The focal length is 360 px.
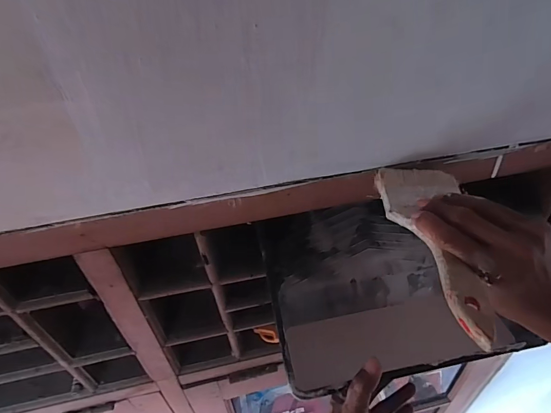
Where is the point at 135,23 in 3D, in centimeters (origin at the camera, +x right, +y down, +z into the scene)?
(-9.4, -12.3, 24.4)

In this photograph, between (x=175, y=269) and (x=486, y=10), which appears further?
(x=175, y=269)

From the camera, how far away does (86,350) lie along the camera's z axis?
508 millimetres

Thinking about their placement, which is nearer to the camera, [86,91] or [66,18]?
[66,18]

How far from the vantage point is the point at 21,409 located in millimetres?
525

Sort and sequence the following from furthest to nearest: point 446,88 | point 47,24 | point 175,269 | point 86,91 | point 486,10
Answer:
point 175,269 → point 446,88 → point 486,10 → point 86,91 → point 47,24

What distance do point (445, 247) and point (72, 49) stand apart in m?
0.303

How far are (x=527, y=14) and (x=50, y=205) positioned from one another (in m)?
0.444

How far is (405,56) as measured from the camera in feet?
0.978

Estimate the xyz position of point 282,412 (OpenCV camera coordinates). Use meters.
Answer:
(0.017, 0.459, 0.797)

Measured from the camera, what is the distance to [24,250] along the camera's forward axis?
35.1cm

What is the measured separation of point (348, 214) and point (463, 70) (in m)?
0.224

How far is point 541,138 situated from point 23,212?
1.719 ft

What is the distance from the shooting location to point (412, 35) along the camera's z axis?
0.946 feet

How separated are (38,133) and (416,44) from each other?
309 millimetres

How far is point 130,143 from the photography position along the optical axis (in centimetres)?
29.7

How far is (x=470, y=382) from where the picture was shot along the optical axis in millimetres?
892

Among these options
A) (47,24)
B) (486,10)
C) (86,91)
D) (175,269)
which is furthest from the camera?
(175,269)

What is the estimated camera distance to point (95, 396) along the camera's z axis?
0.563m

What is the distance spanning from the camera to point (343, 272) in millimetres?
450

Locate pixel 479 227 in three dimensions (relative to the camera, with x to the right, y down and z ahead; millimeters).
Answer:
(154, 16, 269)

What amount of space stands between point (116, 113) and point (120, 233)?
13.5 cm

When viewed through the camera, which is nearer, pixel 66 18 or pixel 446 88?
pixel 66 18
